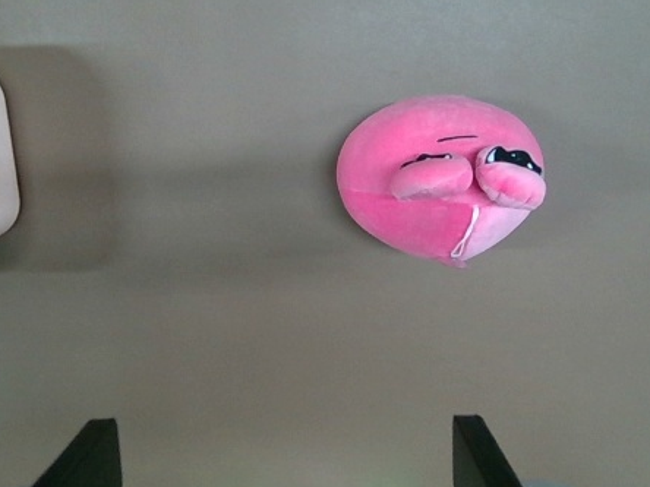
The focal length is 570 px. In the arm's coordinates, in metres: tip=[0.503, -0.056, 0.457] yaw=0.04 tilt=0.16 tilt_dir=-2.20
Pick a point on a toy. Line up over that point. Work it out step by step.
Toy: at (439, 171)
Where the gripper would land: (347, 189)
Gap right in the image: about 0.072 m
Gap up in the image: about 0.033 m
Image right, in the arm's axes = (cos(yaw), sin(yaw)) = (cos(0.04), sin(0.04)) = (0.999, 0.040)
Image up, in the arm's axes = (-sin(yaw), cos(yaw)) = (-0.040, 0.999)
Move = gap right * image right + gap up * image up = 0.072 * (0.999, 0.040) + 0.033 * (-0.040, 0.999) = (0.071, 0.036) m
New position = tip + move = (0.503, -0.056) + (0.071, 0.036) = (0.574, -0.020) m
Distance to move = sqrt(0.071^2 + 0.036^2) = 0.080 m
Lined up already (within 0.02 m)? 0.080 >= 0.02, so no
